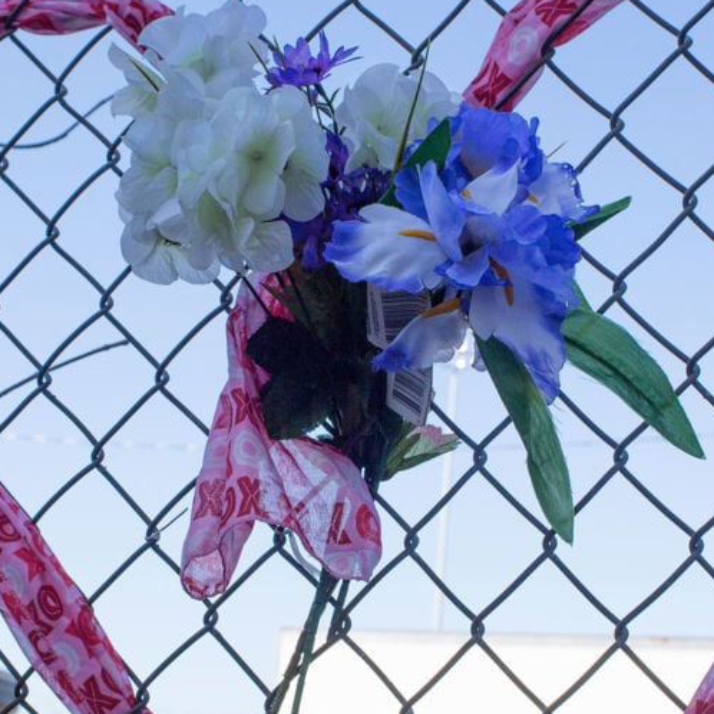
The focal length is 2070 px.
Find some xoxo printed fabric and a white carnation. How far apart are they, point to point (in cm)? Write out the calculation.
Xoxo printed fabric: pixel (273, 483), depth ≈ 120.5 cm
White carnation: pixel (389, 112), depth ≈ 118.7 cm
Gap across the image ≈ 22.3 cm
Depth gap = 120.5 - 118.7 = 1.8 cm
Straight-line distance = √(gap across the image² + depth gap²) = √(22.3² + 1.8²) = 22.4 cm
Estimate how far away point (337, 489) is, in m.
1.20
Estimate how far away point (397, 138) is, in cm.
118.7
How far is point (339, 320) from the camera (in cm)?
119.5
